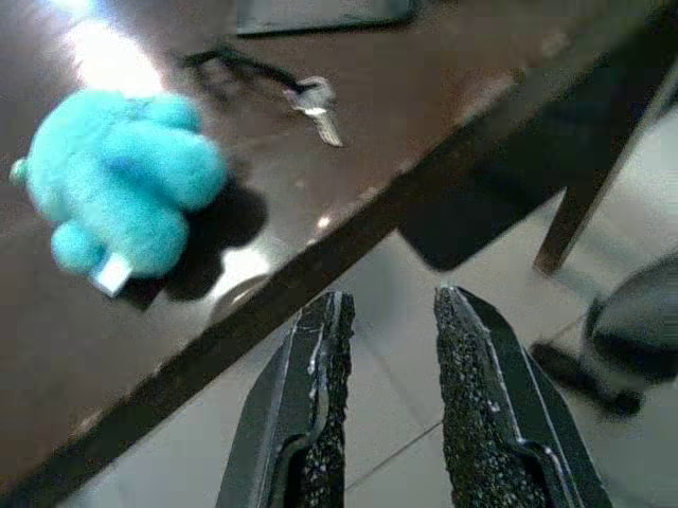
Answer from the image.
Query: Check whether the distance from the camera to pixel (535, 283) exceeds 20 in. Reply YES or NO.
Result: YES
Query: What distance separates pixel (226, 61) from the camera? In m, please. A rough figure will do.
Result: 0.25 m
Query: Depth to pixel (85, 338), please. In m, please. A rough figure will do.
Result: 0.19 m
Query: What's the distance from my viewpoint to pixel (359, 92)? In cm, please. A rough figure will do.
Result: 22 cm
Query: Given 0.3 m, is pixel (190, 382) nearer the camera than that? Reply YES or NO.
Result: YES
